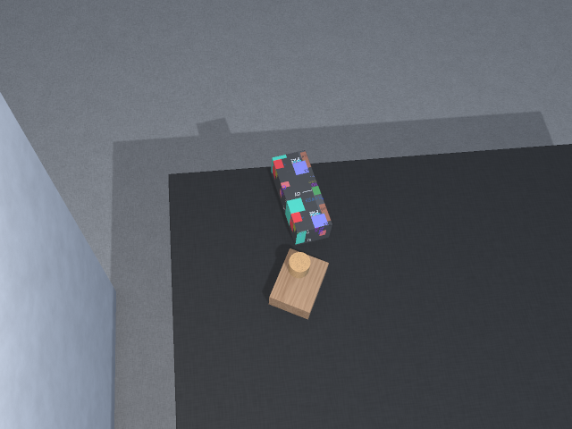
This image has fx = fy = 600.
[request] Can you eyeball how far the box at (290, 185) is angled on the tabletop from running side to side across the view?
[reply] 73°
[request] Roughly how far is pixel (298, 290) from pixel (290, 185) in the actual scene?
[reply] 223 mm
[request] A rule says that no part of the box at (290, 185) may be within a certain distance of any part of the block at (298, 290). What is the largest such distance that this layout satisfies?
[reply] 28 mm
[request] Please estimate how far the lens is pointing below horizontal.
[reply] 62°
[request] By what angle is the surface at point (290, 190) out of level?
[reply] 0°
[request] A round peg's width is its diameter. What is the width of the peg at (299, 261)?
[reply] 42 mm
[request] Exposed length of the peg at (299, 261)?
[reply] 33 mm
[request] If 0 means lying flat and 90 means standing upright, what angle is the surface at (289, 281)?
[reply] 1°
